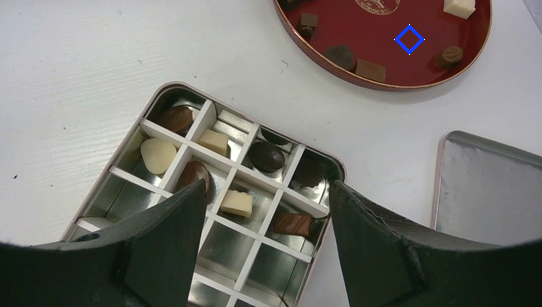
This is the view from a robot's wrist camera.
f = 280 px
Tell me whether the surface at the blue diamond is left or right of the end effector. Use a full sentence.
To grasp the surface at the blue diamond, the jaws have to slide right.
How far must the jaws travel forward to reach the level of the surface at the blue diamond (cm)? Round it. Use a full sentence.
Looking down the gripper's axis, the fingertips are behind the surface at the blue diamond by 26 centimetres.
